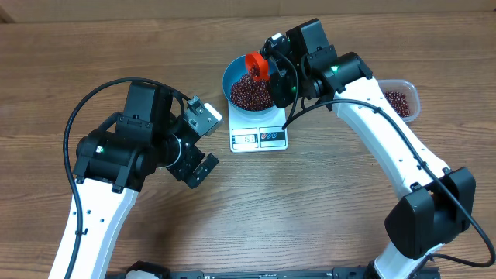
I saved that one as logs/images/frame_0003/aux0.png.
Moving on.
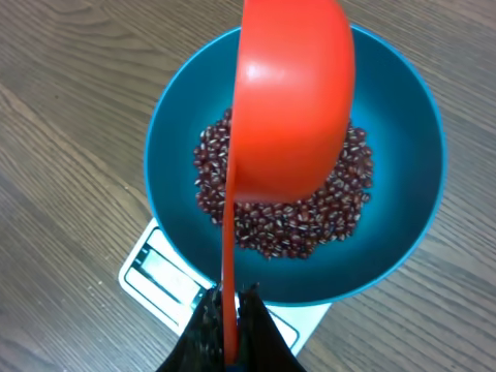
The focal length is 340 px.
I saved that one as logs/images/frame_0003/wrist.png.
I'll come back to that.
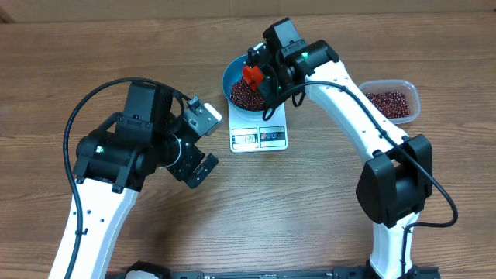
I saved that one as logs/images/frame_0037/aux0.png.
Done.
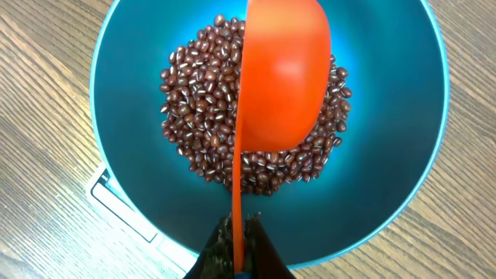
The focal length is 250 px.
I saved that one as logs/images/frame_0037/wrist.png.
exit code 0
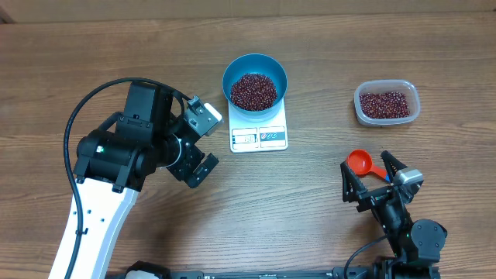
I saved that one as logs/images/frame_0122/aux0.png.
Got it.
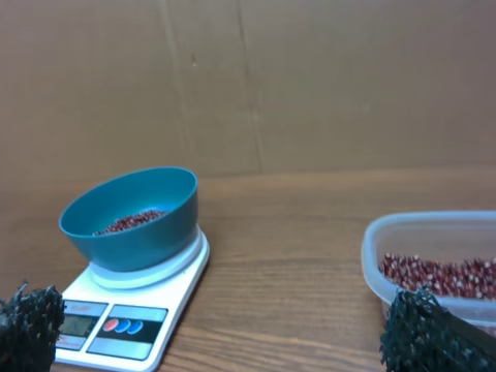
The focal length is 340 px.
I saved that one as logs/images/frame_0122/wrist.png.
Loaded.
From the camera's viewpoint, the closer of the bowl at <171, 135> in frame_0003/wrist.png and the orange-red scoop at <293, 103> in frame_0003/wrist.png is the orange-red scoop.
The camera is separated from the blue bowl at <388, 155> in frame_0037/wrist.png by 14 centimeters.
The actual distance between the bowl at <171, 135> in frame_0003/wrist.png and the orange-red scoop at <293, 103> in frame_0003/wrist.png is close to 14 centimeters.
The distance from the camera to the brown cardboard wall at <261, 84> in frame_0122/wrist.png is 59 centimeters.
